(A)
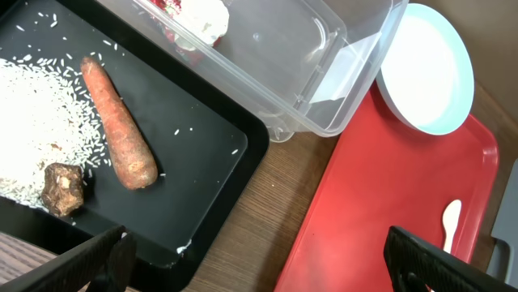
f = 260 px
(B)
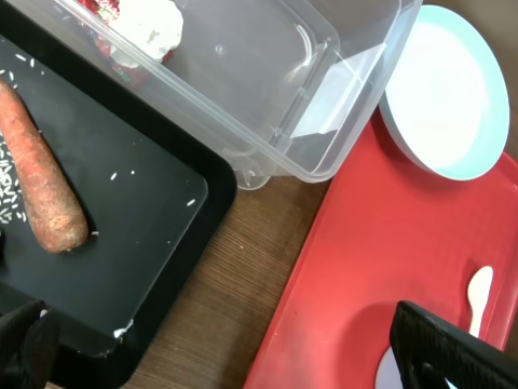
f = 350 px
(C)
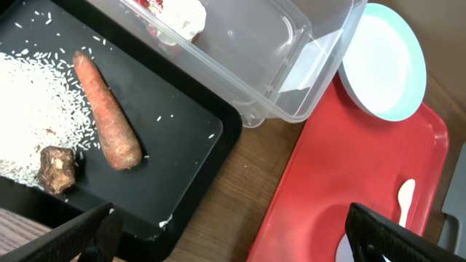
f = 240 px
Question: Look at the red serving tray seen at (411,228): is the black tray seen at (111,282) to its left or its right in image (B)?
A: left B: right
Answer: A

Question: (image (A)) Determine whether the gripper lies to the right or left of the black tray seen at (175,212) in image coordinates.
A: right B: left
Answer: A

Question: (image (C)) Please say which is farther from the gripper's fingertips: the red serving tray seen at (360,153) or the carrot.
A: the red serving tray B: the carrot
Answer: A

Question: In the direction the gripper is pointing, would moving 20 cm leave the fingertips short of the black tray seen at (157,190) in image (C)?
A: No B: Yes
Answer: A

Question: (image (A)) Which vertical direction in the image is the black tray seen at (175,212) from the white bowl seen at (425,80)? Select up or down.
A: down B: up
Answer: A

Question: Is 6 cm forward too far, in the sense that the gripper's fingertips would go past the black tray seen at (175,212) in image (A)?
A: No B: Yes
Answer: A

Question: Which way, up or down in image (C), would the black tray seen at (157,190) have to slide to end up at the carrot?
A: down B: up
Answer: B

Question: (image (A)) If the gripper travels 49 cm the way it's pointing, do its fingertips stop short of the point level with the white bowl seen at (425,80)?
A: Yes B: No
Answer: B

